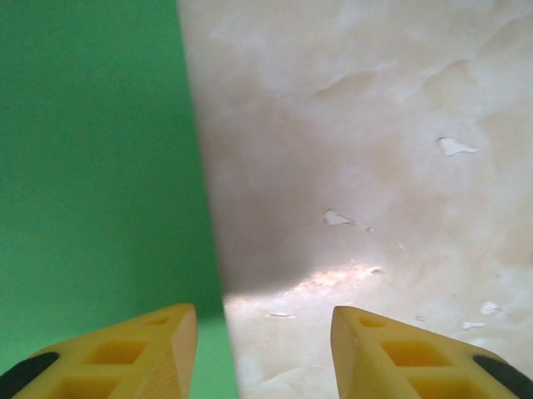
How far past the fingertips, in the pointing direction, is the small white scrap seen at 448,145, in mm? 51 mm
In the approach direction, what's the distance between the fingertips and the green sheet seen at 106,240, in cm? 2.3 cm
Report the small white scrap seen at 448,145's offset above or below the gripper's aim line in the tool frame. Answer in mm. 38 mm up
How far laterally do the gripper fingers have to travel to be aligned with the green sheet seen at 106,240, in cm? 5.3 cm left
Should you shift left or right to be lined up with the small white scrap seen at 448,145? Right
